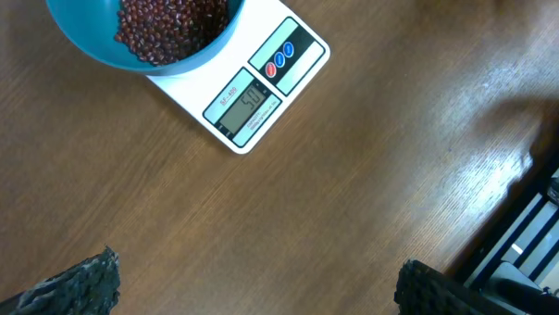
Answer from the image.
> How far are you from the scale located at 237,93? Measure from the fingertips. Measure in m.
About 0.248 metres
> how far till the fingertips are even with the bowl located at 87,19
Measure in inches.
About 8.9 inches
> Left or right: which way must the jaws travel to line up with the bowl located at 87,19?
Left
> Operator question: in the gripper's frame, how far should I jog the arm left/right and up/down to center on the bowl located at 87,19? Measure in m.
0.158 metres left, then 0.073 metres up
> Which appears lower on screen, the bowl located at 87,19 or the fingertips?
The fingertips
